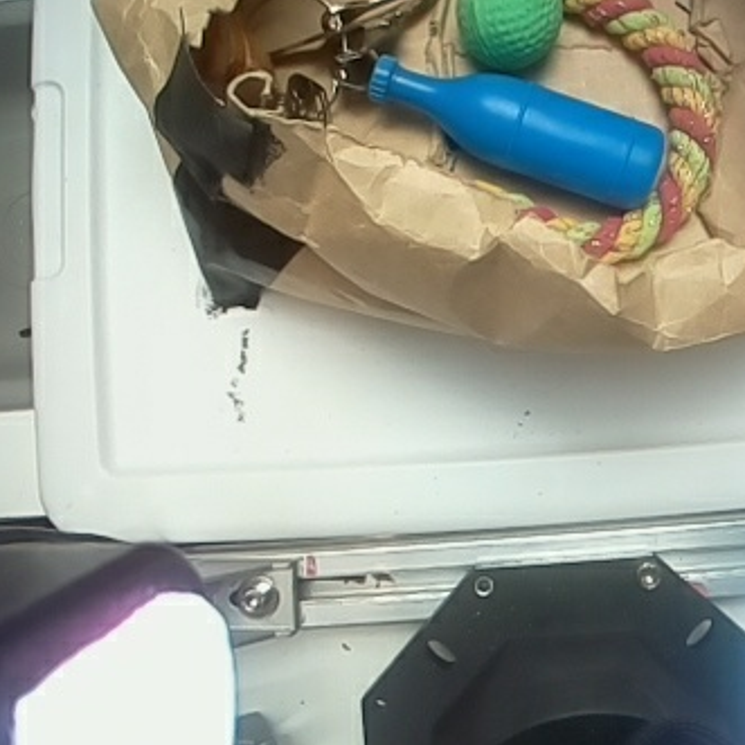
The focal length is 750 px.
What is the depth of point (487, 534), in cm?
28.6
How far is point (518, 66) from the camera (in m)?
0.28
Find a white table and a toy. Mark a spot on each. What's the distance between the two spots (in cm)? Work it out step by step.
White table: at (536, 431), depth ≈ 28.8 cm
Toy: at (523, 129), depth ≈ 27.0 cm
Gap in the image plane ≈ 11.2 cm
Depth gap = 28.8 − 27.0 = 1.8 cm
Straight-line distance = √(gap in the image plane² + depth gap²) = √(11.2² + 1.8²) = 11.3 cm
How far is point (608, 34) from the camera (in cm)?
30.1
